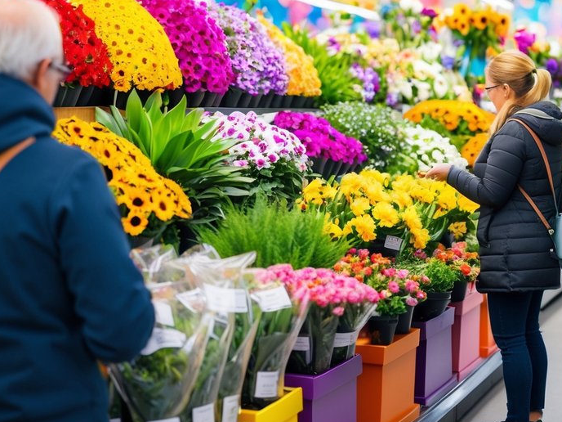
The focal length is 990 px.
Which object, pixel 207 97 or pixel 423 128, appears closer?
pixel 207 97

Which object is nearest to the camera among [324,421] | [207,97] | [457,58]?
[324,421]

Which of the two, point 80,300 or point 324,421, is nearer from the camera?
point 80,300

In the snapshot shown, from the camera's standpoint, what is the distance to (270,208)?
3.44 m

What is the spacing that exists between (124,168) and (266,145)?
1.02 meters

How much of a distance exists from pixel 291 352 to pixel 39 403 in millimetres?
1510

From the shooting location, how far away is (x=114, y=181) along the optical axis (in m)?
3.00

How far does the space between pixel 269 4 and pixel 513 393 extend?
1233cm

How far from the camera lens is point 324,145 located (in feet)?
15.3

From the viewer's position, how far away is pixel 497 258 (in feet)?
12.9

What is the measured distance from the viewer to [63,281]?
6.15 feet

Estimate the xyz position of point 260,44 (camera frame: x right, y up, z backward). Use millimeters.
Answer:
(-98, 788, -4685)

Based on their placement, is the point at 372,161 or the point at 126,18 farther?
the point at 372,161

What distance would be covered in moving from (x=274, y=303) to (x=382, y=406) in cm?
122

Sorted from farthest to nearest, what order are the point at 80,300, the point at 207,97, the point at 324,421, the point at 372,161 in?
the point at 372,161
the point at 207,97
the point at 324,421
the point at 80,300

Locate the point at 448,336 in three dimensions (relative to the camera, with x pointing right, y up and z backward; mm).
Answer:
(807, -603, -4724)

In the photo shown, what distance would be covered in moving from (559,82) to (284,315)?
6.97 m

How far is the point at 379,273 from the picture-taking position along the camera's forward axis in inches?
149

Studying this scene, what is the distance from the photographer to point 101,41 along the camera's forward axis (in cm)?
363

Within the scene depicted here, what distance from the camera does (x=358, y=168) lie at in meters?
5.29

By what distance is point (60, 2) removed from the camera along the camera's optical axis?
3542 millimetres

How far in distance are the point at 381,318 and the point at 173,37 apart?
1.43 metres

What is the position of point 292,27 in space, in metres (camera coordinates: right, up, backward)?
(0.07, 1.12, -6.05)
